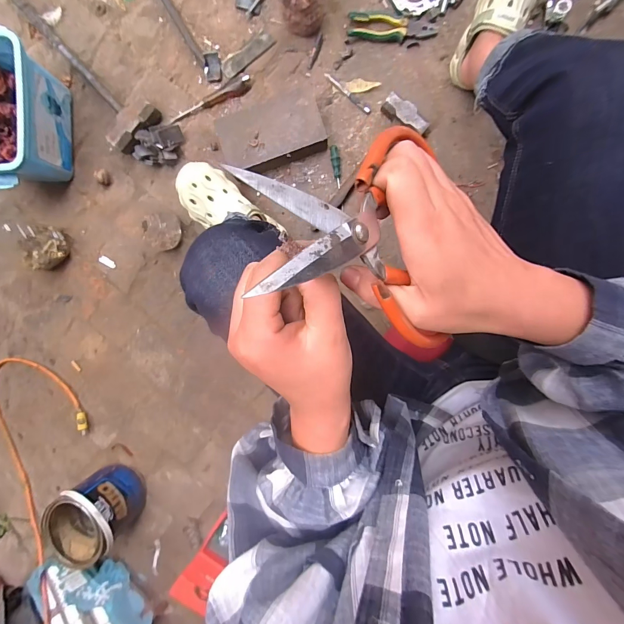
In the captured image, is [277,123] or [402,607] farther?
[277,123]

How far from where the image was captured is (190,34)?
2.344 feet

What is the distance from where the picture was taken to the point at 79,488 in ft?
2.478

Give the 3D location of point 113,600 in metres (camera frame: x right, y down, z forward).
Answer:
(-0.507, 0.735, 0.851)

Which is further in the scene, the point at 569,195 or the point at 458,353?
the point at 458,353

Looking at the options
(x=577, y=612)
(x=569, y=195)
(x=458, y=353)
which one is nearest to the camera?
(x=577, y=612)

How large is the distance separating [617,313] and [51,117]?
97.5 cm

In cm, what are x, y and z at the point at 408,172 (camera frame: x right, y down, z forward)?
(5.6, -8.1, 19.5)

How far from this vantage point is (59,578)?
842mm

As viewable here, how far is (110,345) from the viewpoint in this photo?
33.38 inches

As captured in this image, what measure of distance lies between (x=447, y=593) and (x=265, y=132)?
29.62 inches

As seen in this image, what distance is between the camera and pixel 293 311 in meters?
0.219

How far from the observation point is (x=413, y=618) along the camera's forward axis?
0.181 metres

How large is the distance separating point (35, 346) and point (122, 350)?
22.9 cm

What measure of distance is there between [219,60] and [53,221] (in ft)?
1.771

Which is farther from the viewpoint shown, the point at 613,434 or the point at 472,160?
the point at 472,160

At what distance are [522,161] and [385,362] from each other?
272 millimetres

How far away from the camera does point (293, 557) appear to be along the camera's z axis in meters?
0.264

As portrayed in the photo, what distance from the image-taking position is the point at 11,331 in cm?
85.3

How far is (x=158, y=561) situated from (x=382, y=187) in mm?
1124

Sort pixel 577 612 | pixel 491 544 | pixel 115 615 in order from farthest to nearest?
1. pixel 115 615
2. pixel 491 544
3. pixel 577 612

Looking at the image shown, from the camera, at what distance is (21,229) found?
69.2cm

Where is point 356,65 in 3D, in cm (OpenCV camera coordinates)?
(9.3, -51.4, 69.7)
